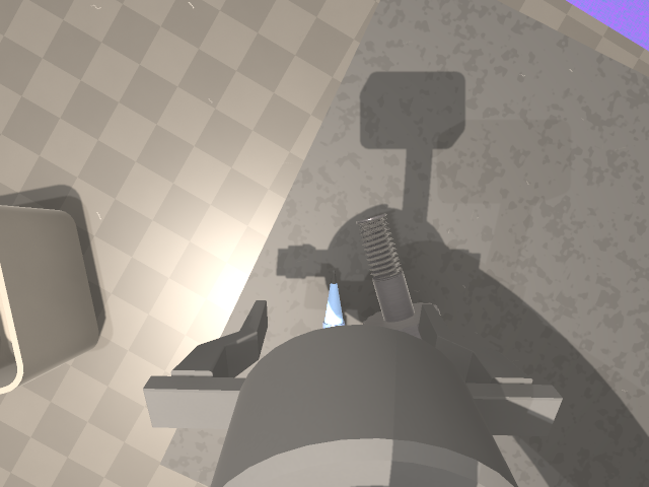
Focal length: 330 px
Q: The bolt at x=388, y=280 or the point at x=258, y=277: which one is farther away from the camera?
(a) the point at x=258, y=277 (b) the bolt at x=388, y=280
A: (a) the point at x=258, y=277
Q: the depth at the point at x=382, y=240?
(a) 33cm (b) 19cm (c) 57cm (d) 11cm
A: (b) 19cm
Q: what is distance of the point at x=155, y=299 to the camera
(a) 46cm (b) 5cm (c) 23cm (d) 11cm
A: (c) 23cm
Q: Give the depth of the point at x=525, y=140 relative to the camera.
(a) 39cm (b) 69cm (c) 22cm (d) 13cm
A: (c) 22cm
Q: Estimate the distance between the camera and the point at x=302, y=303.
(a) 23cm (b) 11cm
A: (a) 23cm
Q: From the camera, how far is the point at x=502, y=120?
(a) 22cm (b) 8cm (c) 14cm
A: (a) 22cm
